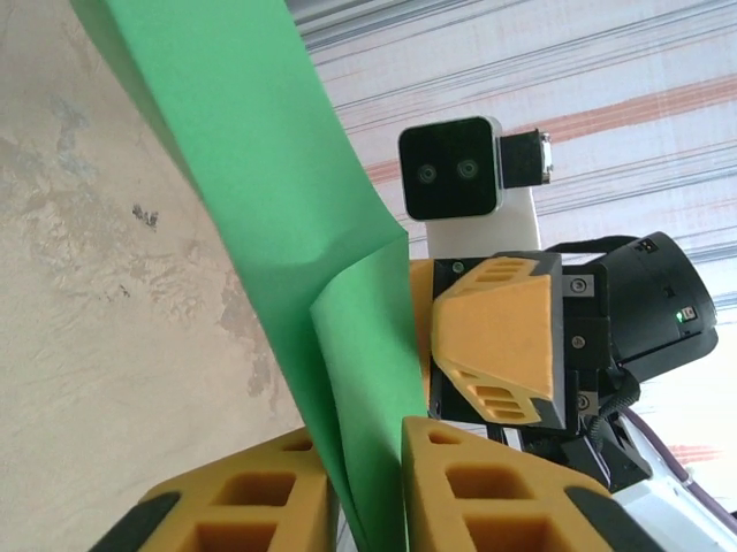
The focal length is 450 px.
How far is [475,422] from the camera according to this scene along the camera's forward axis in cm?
17.8

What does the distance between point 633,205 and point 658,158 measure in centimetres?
7.1

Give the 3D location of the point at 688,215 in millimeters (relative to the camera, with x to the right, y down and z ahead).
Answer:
(462, -82, 633)

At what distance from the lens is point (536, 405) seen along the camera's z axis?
12.0cm

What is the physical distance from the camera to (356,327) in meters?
0.081

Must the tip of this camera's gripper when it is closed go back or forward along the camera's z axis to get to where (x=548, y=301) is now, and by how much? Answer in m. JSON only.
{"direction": "forward", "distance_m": 0.022}

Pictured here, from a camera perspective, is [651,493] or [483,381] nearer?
[483,381]

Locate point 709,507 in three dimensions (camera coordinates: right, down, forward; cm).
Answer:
(24.9, 16.9, 32.1)

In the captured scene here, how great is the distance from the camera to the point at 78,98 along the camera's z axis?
33.4cm

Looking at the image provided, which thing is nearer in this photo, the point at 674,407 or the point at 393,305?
the point at 393,305

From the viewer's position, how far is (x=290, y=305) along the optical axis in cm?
7.3

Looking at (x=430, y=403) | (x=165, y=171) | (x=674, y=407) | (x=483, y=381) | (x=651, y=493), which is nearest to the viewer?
(x=483, y=381)

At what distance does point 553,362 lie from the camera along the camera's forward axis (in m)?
0.116

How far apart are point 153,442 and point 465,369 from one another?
318 mm

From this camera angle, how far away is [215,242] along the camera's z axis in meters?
0.488

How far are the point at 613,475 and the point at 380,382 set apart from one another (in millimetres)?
247

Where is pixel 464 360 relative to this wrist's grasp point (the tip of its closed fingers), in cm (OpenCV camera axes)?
(2.4, -1.3, 1.5)

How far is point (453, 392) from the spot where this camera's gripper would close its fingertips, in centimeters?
9.5

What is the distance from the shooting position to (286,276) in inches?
2.88

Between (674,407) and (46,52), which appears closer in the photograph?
(46,52)

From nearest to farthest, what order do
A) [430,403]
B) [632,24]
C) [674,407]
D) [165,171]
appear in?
1. [430,403]
2. [165,171]
3. [632,24]
4. [674,407]

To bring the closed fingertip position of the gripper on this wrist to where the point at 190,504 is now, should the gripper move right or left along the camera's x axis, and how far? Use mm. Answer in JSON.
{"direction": "left", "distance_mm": 25}

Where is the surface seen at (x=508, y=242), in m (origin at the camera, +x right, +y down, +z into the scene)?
(0.062, -0.013, 0.193)

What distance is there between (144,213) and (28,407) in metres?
0.182

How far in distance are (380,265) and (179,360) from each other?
0.351 meters

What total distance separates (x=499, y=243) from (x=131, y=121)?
347mm

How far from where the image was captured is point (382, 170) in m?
0.708
